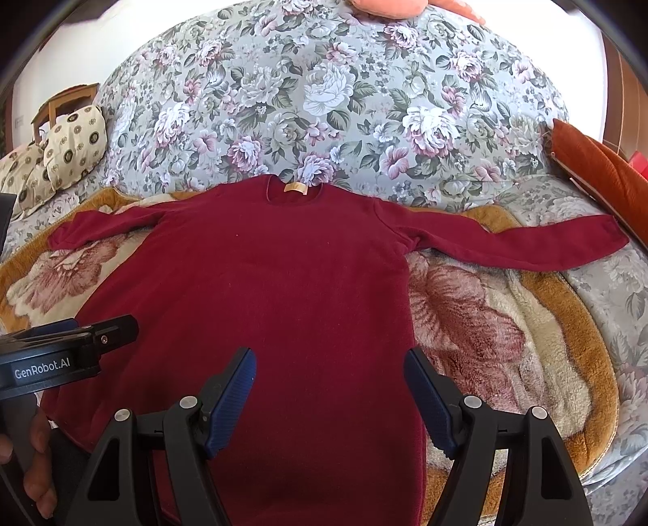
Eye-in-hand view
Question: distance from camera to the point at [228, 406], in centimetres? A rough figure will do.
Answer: 8

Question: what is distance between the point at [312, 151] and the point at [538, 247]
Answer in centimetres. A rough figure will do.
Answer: 42

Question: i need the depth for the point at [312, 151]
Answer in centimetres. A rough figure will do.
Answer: 43

